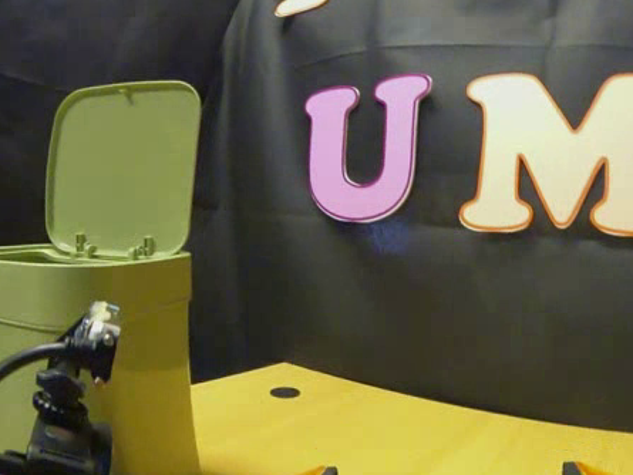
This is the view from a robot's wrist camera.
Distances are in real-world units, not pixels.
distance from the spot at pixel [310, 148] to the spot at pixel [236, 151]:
23.2 centimetres
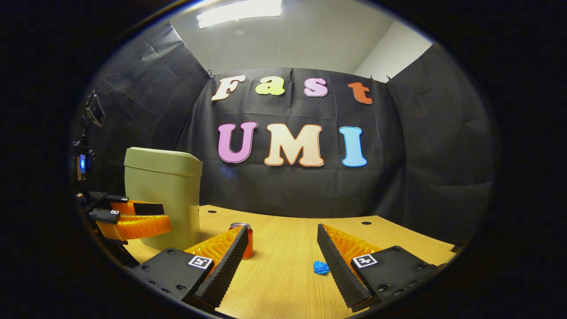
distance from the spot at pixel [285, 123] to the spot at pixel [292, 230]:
72.6 centimetres
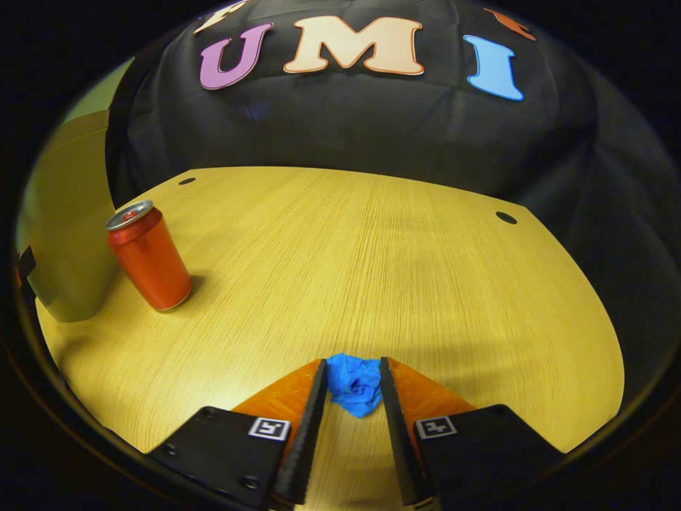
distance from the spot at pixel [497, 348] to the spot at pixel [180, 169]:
111.0 centimetres
